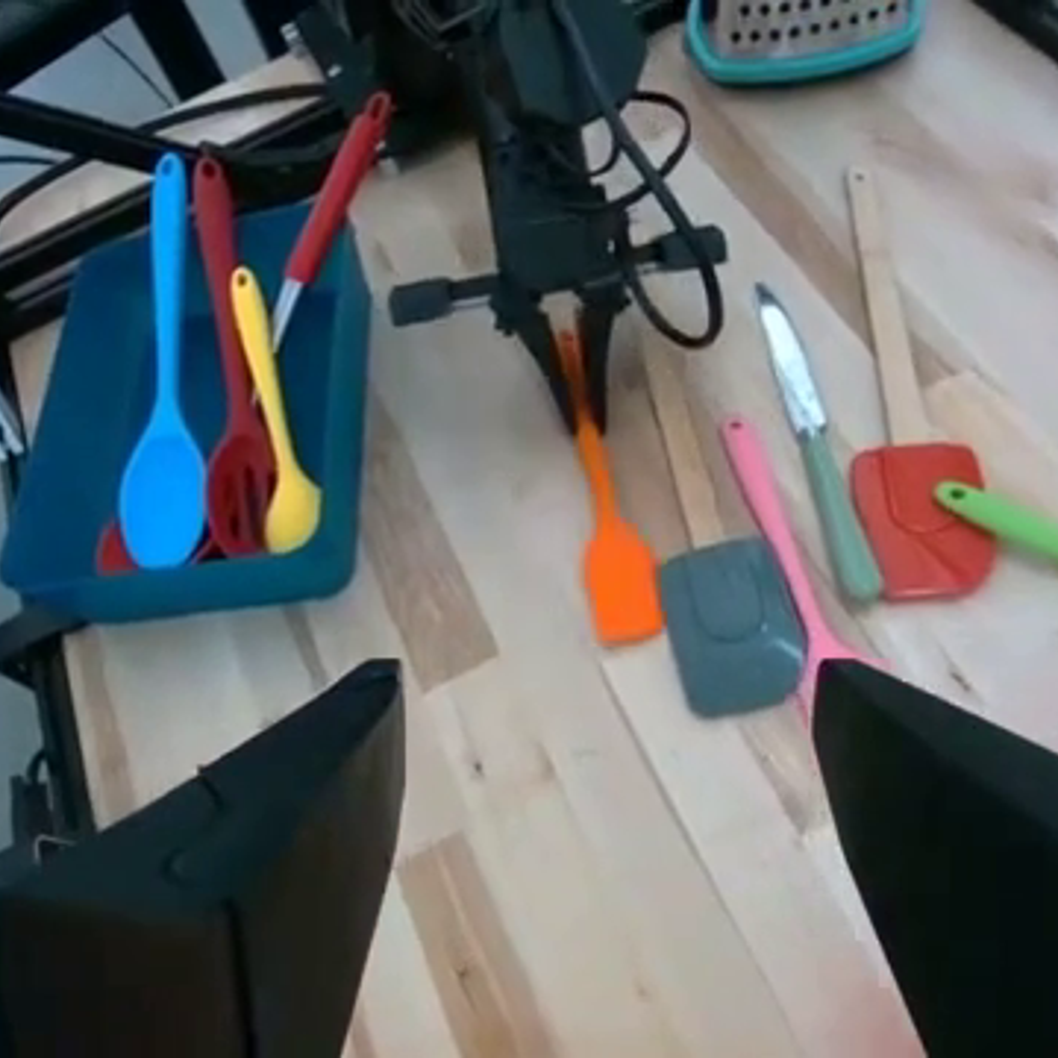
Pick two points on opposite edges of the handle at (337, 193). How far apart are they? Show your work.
True span ≈ 12.8 cm
Edges: (297, 279), (384, 93)
Span in pixels = √((384 − 297)² + (279 − 93)²) = 205 px
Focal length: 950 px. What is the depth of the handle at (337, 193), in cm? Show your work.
Depth = focal length × true span / span in pixels = 950 × 12.8 / 205 = 59.3 cm
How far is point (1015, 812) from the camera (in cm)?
7.0
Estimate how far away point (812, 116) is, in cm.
63.6
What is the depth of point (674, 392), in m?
0.553
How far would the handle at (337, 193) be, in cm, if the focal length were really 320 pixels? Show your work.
Depth = focal length × true span / span in pixels = 320 × 12.8 / 205 = 20.0 cm
